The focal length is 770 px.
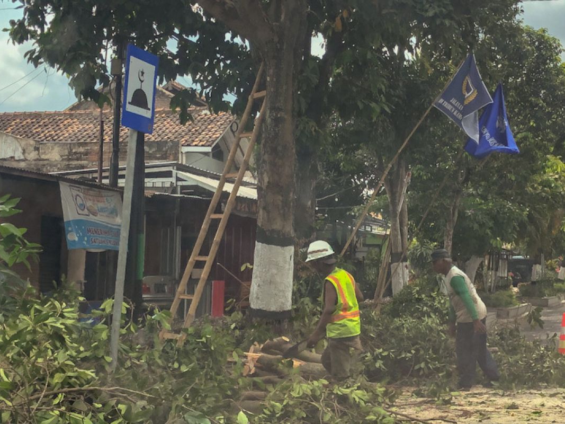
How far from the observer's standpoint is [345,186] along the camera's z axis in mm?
27427

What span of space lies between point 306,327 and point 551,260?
38.0 m

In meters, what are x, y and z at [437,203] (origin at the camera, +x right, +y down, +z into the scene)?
(4.04, -0.23, 20.25)

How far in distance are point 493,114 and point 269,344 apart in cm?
689

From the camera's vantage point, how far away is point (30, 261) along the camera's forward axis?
12892 millimetres

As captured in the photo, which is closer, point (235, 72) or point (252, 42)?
point (252, 42)

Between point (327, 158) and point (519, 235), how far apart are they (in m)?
8.97

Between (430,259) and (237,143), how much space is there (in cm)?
1438

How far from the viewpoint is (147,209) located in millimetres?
16132

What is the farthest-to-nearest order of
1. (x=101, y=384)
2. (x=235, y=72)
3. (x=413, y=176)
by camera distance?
(x=413, y=176), (x=235, y=72), (x=101, y=384)

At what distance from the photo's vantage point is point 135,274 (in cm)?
964

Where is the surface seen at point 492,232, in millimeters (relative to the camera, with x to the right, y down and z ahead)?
(5741, 557, 21181)

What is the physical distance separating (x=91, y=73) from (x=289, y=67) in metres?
3.70

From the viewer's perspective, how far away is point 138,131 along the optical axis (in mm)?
5462

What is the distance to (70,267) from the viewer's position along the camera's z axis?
1467 cm

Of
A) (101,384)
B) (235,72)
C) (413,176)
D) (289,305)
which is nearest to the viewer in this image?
(101,384)

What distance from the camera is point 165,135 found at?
28268 mm

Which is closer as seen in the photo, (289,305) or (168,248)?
(289,305)

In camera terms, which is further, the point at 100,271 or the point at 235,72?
the point at 100,271

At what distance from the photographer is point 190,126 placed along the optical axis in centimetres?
2940

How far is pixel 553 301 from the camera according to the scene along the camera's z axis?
30976mm

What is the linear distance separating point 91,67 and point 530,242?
770 inches

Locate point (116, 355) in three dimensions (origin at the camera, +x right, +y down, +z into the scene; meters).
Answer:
(-1.12, 0.97, 5.19)
